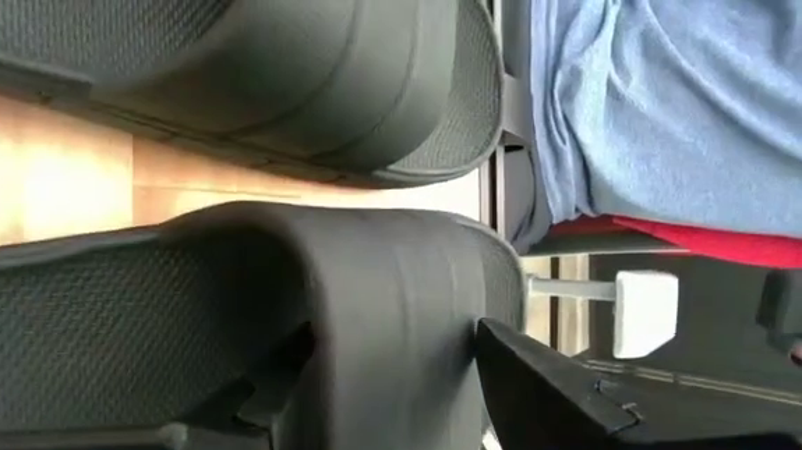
Q: Please say distance from gripper finger tip until the black slide at pixel (338, 91).
A: 57 mm
